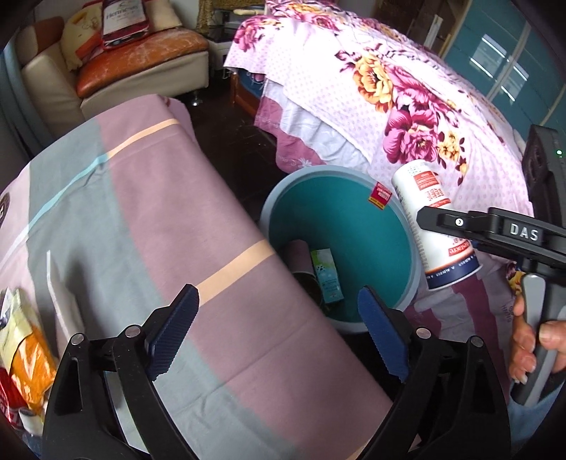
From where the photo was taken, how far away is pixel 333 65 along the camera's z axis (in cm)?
32.8

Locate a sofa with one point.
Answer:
(124, 59)

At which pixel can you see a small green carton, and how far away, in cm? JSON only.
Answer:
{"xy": [327, 276], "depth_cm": 45.9}

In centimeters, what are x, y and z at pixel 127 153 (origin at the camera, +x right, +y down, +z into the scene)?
(-17.8, -9.2, 20.3)

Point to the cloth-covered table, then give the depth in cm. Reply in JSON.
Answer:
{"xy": [141, 219], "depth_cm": 17.2}

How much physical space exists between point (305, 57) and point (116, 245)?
47.6 centimetres

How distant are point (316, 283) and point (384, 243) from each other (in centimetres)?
16.7

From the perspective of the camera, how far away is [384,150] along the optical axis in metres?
0.324

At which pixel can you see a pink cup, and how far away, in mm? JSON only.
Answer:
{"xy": [301, 258], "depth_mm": 449}

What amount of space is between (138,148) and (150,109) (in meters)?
0.092

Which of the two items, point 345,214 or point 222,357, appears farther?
point 345,214

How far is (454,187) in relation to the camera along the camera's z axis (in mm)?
257

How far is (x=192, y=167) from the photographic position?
20.6 cm

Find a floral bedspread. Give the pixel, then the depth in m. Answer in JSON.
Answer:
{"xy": [389, 88], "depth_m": 0.277}

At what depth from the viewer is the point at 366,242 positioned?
392mm

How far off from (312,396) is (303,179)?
269 millimetres

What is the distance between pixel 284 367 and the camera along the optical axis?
0.141 meters

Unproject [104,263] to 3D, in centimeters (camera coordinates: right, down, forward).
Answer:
(-15.4, 3.0, 14.8)

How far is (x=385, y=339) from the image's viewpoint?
77 mm

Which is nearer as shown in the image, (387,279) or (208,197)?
(208,197)

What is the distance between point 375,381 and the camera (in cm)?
14.3

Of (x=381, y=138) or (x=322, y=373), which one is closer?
(x=322, y=373)

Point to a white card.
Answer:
(61, 300)
